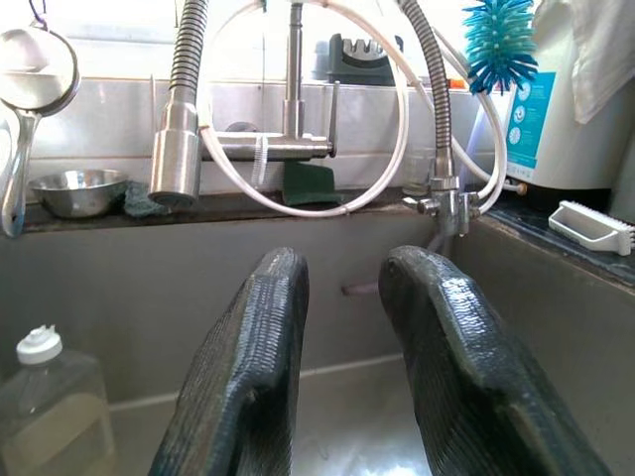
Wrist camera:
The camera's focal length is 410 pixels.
Seen from the camera, of the spot at pixel 288,284 and the hose faucet seen at 176,149 the further one is the hose faucet seen at 176,149.
The spot at pixel 450,65 appears at a camera distance of 368 millimeters.
The distance of the spot at pixel 288,284 from the hose faucet seen at 176,149 is about 142 millimeters.
